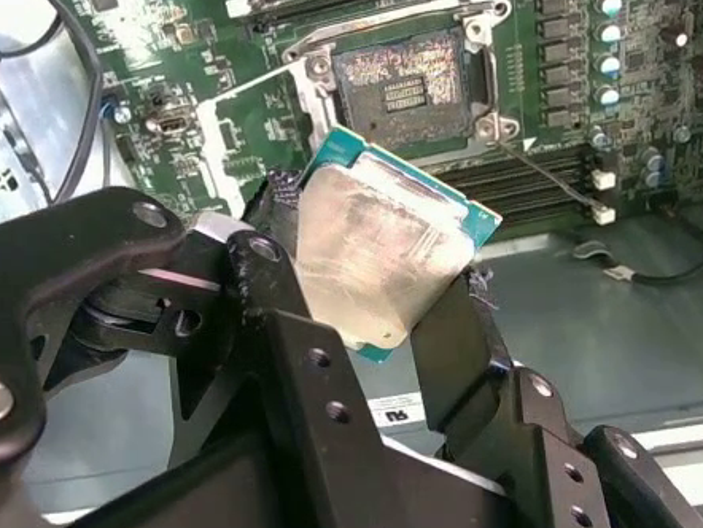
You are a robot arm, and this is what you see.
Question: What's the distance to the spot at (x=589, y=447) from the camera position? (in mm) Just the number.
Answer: 112

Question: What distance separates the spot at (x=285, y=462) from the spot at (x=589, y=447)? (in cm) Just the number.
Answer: 6

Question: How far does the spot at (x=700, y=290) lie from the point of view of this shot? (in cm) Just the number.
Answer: 29

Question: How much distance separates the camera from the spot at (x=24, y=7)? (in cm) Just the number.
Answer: 29

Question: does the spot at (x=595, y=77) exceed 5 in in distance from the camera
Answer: Yes

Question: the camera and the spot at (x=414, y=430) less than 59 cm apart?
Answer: Yes

